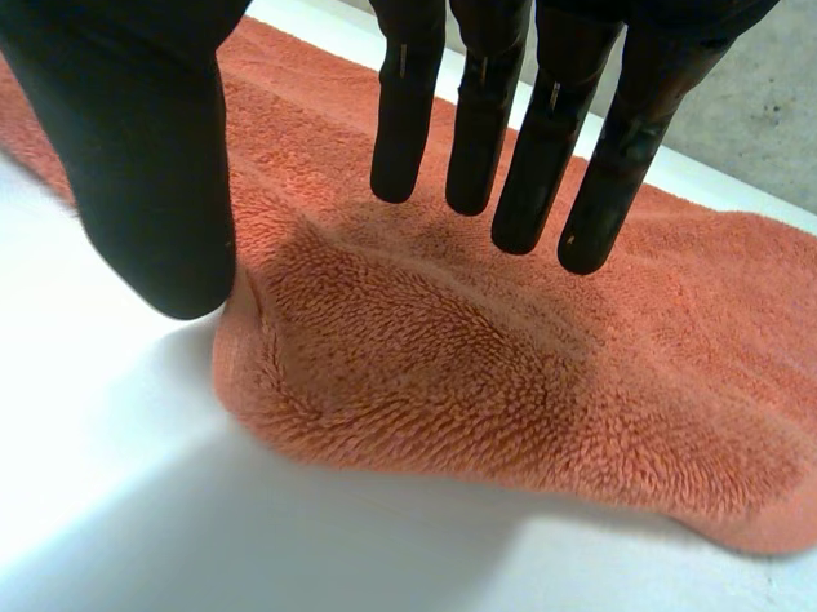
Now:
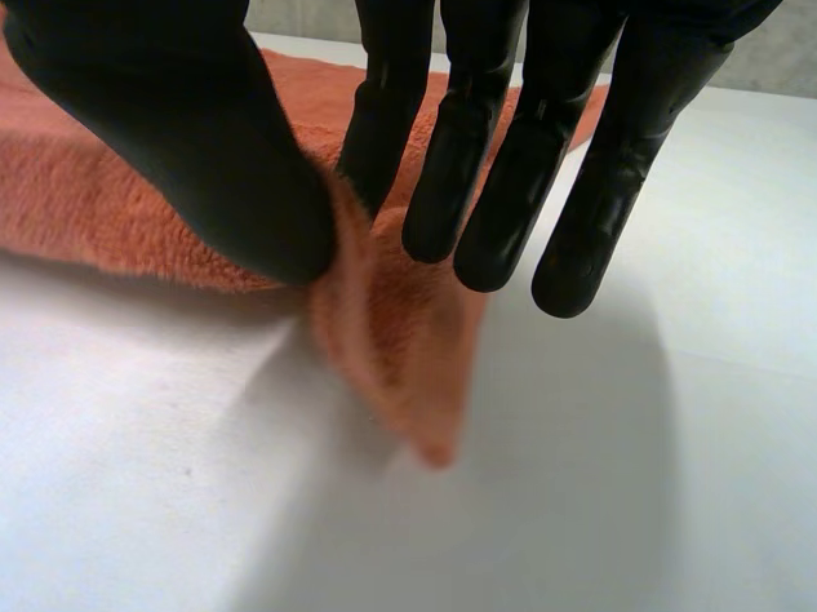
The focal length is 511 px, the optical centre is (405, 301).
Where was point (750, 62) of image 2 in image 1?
out of view
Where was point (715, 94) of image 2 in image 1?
out of view
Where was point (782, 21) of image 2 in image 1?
out of view
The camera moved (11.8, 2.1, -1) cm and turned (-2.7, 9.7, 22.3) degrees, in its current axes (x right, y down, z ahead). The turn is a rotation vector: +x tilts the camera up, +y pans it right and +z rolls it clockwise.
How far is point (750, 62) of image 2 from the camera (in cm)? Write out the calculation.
Match in image 1: out of view, so can't triangulate
Estimated depth ≈ 54.9 cm
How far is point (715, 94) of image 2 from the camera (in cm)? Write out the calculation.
Match in image 1: out of view, so can't triangulate
Estimated depth ≈ 53.3 cm
